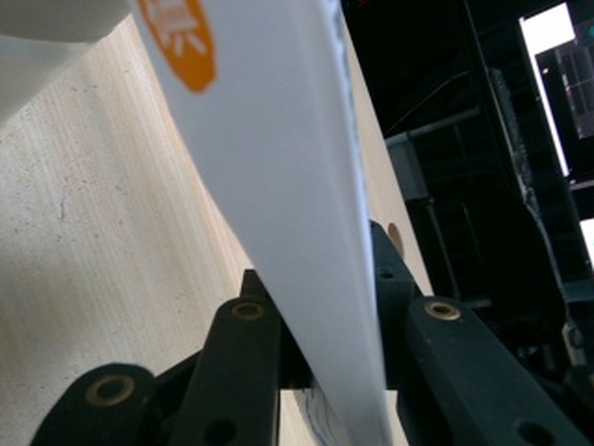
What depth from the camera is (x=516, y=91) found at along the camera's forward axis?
1703 millimetres

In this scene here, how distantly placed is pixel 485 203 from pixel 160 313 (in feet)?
3.775

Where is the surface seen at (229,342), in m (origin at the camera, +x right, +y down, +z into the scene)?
(-0.011, 0.020, 0.066)

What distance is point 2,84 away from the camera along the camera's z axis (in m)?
0.110

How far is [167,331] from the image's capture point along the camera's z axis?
0.600ft

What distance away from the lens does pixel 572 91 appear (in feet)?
6.170

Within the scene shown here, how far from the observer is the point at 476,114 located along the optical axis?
1.511m

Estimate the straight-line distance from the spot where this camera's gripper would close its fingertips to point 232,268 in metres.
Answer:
0.126

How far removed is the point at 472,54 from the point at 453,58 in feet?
0.570

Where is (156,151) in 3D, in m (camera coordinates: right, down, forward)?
(-0.071, -0.036, 0.203)

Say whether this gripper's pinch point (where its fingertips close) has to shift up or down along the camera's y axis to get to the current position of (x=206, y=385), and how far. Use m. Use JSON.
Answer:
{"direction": "down", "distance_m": 0.017}

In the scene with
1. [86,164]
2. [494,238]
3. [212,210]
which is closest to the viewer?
[86,164]

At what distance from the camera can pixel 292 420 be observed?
239 millimetres

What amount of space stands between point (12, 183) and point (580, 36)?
2.298 m

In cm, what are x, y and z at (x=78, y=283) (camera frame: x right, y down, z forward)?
(-8.5, 2.4, 15.4)

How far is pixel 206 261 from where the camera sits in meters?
0.214

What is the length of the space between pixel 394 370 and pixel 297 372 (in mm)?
19

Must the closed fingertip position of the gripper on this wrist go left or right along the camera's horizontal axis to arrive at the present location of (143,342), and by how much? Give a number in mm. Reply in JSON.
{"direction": "left", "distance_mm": 72}

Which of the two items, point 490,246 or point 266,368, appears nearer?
point 266,368

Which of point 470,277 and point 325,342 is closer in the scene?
point 325,342

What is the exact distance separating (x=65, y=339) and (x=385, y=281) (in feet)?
0.411

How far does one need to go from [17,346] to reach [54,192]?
0.058 metres

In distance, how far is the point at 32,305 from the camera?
0.454ft

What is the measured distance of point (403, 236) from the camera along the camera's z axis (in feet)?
1.686

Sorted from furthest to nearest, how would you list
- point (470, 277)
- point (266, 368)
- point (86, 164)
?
point (470, 277)
point (86, 164)
point (266, 368)

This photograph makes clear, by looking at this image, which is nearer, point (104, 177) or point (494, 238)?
point (104, 177)

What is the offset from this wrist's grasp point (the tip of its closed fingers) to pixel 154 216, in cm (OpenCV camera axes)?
(-7.4, -1.0, 8.0)
